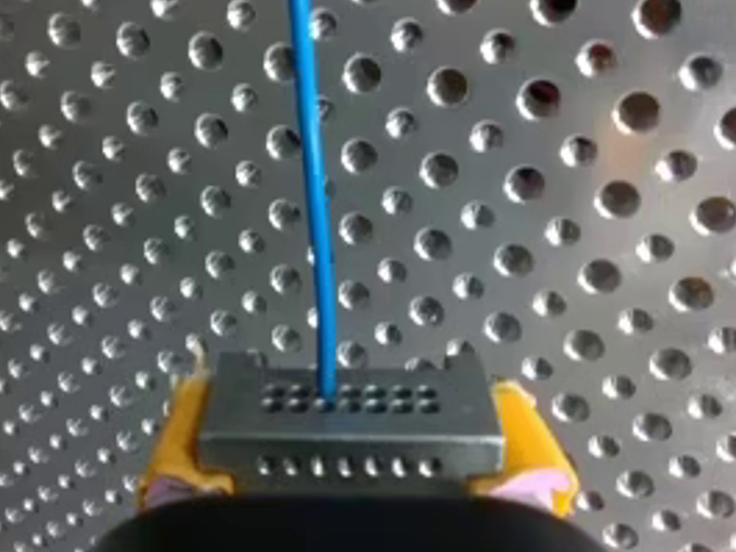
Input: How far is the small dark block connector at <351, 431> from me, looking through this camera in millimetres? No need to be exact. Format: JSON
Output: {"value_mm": 112}
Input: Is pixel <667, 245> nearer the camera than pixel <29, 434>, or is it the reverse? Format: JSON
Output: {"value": "pixel <667, 245>"}
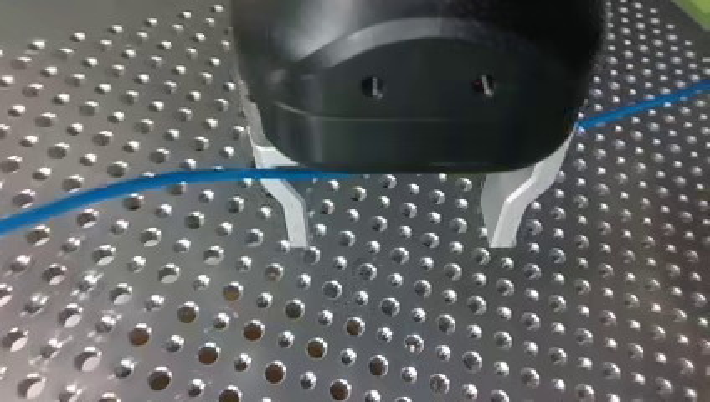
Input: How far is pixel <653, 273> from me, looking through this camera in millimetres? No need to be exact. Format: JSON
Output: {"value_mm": 286}
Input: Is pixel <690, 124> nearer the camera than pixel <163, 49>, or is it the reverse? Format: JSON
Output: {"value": "pixel <163, 49>"}
